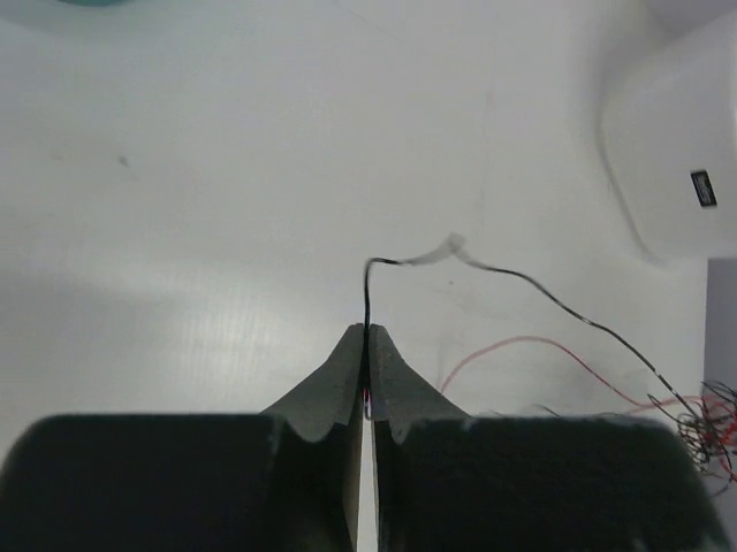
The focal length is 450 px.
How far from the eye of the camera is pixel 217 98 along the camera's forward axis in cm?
31.3

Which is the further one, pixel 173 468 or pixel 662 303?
pixel 662 303

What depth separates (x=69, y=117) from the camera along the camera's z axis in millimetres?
270

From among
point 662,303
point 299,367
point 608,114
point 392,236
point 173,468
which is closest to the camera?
point 173,468

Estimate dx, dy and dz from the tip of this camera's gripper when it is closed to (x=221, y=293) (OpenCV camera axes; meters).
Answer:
(-0.089, -0.011, 0.161)

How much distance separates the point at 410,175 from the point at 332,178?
78mm

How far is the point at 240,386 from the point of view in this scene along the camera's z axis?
1.032 feet

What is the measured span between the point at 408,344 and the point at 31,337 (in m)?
0.262

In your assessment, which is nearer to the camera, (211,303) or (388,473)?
(388,473)

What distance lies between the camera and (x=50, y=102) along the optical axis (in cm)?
26.6

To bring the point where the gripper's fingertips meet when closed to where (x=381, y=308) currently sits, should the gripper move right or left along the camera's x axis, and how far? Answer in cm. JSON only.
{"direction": "right", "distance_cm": 2.4}

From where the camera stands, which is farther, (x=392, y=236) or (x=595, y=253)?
(x=595, y=253)

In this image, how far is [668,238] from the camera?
21.31 inches

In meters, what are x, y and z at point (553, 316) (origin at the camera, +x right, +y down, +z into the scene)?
(0.215, 0.035, 0.477)

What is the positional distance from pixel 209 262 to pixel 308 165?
0.106 m

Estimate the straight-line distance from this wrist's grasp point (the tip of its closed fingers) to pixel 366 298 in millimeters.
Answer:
217

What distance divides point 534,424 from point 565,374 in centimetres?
50.8

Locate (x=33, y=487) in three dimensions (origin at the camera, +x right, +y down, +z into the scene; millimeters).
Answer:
(-22, 14, 31)

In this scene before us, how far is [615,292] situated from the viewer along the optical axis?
1.779 ft

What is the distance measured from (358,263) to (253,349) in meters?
0.106

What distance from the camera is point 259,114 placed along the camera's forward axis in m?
0.327

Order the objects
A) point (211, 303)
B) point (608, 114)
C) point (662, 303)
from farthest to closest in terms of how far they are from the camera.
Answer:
point (662, 303), point (608, 114), point (211, 303)

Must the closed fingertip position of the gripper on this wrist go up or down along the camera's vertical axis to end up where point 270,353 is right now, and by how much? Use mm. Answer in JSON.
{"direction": "down", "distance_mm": 33}

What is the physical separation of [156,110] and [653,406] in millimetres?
660

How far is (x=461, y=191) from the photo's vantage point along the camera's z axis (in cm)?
42.0

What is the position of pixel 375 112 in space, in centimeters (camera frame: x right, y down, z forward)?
(1.9, -14.6, 37.7)

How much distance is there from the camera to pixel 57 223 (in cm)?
26.6
